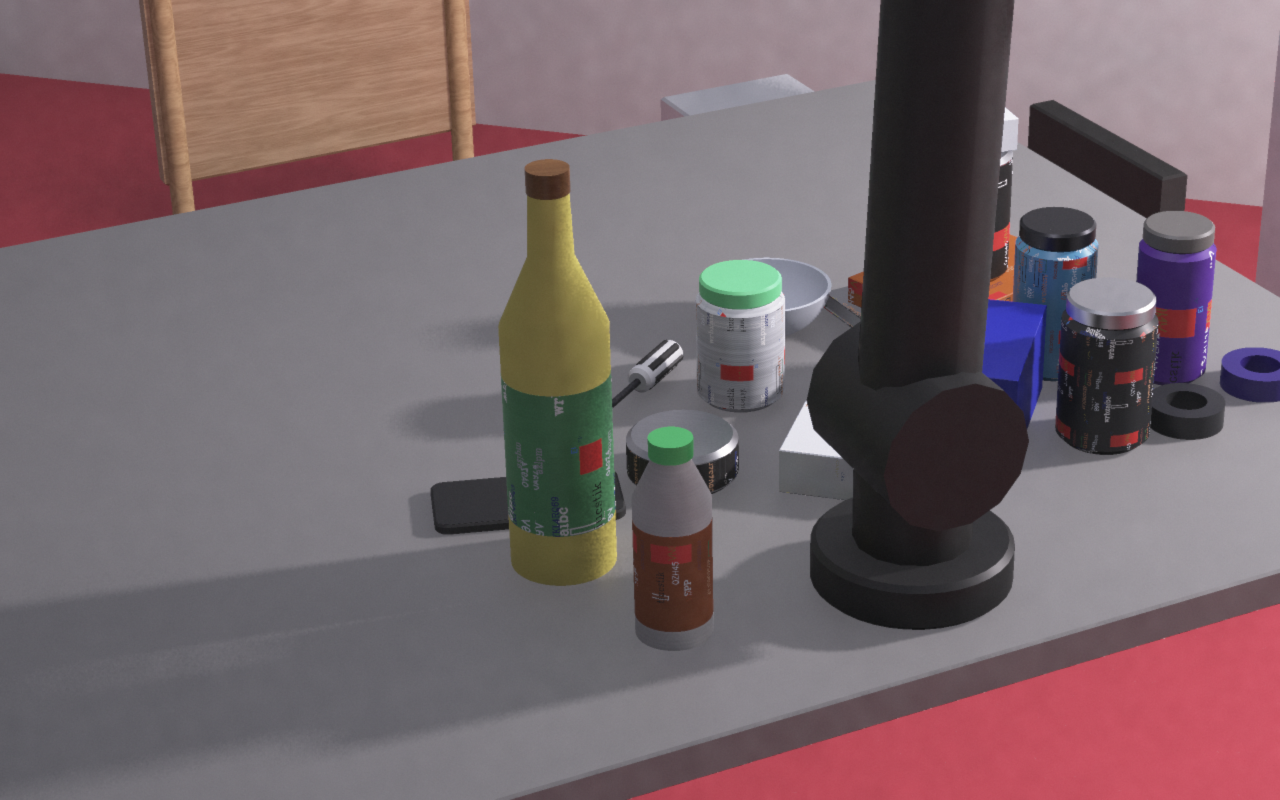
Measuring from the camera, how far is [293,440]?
1.981m

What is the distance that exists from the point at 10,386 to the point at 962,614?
836mm

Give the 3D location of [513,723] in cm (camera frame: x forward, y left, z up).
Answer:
(162.9, 8.2, -20.9)

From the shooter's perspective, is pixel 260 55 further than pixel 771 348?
Yes

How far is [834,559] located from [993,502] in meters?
0.117

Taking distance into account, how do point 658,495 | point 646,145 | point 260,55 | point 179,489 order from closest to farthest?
point 658,495, point 179,489, point 646,145, point 260,55

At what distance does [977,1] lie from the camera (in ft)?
5.077

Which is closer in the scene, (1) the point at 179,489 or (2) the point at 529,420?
(2) the point at 529,420

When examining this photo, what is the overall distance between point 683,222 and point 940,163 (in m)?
0.769

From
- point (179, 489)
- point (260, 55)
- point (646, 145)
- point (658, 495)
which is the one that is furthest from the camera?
point (260, 55)

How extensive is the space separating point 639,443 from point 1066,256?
37.8 centimetres

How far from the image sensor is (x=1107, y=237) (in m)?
2.292

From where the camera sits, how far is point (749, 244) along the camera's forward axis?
2.297 metres

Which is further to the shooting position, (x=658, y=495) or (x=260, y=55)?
(x=260, y=55)

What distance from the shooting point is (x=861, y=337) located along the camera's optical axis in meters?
1.688

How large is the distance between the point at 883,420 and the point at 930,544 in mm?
109

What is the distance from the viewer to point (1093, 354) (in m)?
1.888

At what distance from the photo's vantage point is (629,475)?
1.903m

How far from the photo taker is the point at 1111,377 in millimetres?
1892

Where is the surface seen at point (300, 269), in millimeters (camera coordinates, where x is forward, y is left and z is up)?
(2271, 305, 117)

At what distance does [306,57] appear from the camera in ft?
10.392

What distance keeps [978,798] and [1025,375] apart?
108.8 centimetres

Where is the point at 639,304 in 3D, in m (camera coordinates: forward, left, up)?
(2.189, 0.000, 0.083)
